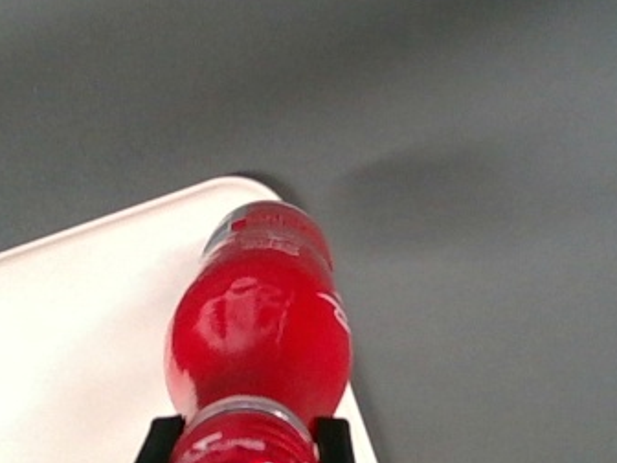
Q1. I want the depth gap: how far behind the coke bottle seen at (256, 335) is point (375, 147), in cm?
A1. ~22.2 centimetres

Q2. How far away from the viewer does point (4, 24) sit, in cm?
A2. ~37.1 centimetres

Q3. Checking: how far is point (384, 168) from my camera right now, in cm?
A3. ~38.6 centimetres

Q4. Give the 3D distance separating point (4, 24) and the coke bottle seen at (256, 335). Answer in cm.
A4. ~29.2 centimetres

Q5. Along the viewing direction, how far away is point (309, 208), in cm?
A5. ~38.8 centimetres

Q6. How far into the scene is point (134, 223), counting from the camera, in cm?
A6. ~38.8 centimetres

